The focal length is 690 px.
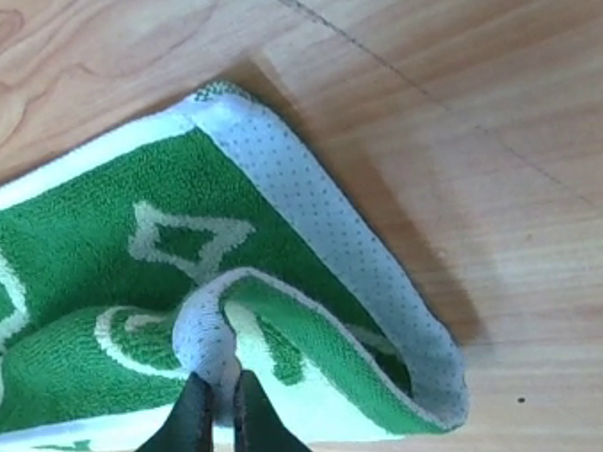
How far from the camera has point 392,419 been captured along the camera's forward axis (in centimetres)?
19.1

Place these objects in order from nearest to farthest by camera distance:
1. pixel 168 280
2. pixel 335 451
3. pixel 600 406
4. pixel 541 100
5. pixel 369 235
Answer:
pixel 541 100 → pixel 369 235 → pixel 600 406 → pixel 168 280 → pixel 335 451

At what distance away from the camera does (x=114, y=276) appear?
0.217 m

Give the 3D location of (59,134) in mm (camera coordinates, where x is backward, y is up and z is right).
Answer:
(-179, 24, -64)

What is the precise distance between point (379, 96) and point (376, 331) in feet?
0.239

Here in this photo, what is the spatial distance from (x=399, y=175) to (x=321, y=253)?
33 millimetres

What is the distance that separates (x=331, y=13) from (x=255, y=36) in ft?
0.056

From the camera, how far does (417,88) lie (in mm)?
138

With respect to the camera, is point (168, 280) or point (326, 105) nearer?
point (326, 105)

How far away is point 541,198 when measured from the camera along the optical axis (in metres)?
0.147

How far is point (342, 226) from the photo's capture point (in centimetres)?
16.8

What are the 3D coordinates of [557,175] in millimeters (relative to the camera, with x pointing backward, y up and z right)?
(-143, 10, 50)

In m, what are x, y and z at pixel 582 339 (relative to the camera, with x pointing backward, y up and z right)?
(-0.172, -0.028, 0.068)

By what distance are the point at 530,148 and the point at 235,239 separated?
0.079 meters

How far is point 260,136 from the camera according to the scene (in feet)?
0.507

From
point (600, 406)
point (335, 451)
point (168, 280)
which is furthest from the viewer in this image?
point (335, 451)

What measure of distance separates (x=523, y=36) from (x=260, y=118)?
0.176 feet

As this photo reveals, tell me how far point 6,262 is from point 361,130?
144 mm

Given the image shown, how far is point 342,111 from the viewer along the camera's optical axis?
0.148 m

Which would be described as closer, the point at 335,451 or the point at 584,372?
the point at 584,372

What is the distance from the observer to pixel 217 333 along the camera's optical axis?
13.9 centimetres

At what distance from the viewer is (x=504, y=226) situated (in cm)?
15.6
